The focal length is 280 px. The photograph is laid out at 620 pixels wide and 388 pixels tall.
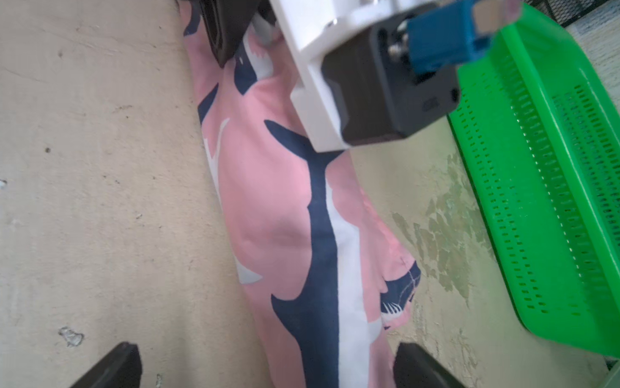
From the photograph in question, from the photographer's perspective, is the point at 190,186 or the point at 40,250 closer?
the point at 40,250

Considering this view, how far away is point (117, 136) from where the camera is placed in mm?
159

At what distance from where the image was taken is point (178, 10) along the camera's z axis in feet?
0.691

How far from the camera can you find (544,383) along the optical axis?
350 mm

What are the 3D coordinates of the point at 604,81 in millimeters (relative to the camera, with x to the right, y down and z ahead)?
(413, -148, 477)

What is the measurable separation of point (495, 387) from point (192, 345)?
298mm

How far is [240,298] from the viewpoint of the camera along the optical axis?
0.580 feet

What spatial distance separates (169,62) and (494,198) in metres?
0.362

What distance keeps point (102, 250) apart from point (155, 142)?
6.9 centimetres

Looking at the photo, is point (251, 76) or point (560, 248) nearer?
point (251, 76)

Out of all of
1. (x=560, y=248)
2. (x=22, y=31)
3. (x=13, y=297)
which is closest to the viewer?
(x=13, y=297)

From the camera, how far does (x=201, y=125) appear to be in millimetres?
191

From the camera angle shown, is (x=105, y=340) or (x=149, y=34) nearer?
(x=105, y=340)

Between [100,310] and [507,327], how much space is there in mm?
389

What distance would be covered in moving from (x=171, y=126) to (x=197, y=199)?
0.165 feet

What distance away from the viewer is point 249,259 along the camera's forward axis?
0.513 feet

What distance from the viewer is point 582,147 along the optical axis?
0.476 m

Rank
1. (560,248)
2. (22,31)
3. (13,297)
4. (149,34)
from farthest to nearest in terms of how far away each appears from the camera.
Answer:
(560,248) → (149,34) → (22,31) → (13,297)

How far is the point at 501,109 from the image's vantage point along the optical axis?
0.346 metres

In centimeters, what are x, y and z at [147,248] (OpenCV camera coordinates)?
(-9.4, 2.9, 15.2)

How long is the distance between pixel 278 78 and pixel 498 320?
1.115 ft

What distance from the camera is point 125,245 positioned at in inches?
5.74

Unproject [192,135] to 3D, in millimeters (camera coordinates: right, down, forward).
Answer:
(-83, -38, 188)
